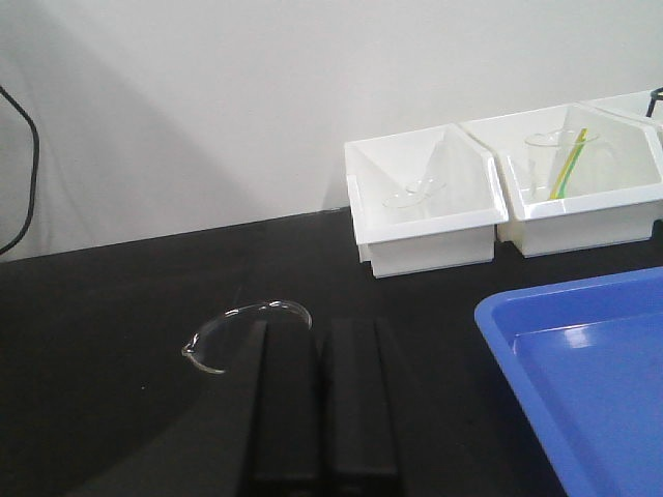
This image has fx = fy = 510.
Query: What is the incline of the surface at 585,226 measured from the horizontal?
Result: roughly 80°
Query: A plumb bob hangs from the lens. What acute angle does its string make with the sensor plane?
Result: roughly 23°
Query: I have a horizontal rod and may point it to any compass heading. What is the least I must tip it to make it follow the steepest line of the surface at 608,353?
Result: roughly 1°
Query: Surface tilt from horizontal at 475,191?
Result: roughly 71°
